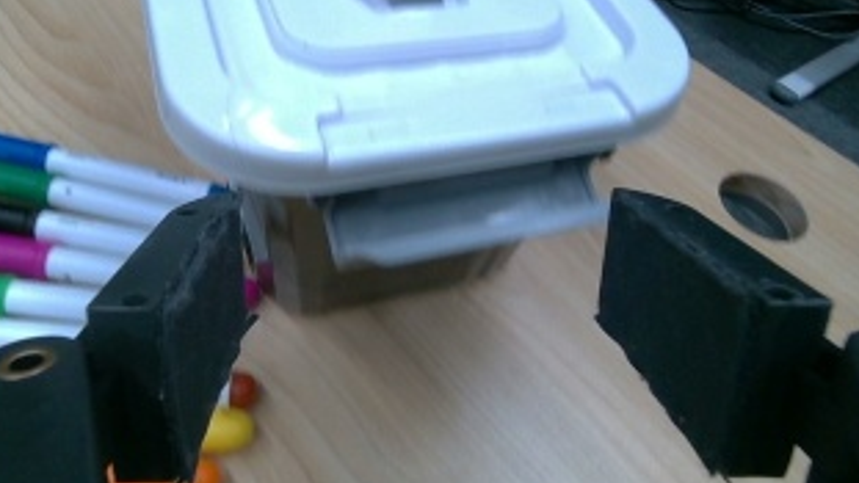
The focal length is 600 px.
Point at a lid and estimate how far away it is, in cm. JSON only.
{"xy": [407, 34], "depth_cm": 17.9}
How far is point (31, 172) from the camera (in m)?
0.282
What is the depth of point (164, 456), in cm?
6.9
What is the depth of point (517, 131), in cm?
16.5
